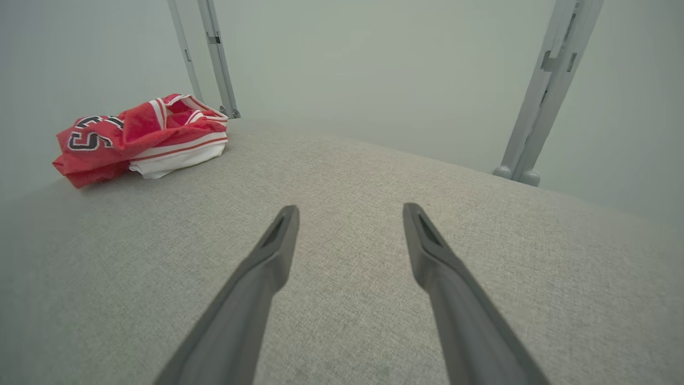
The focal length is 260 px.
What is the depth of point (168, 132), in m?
0.322
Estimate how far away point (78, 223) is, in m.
0.291
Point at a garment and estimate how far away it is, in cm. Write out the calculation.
Position in the image: (139, 139)
Edges: (131, 109), (150, 178)
Size in the image = sqrt((150 - 131)^2 + (178 - 109)^2) = 72 px
Real size ≈ 9.1 cm
Depth = focal length * real size / size in the image = 260 * 9.1 / 72 = 32.9 cm
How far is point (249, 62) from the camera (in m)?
0.920
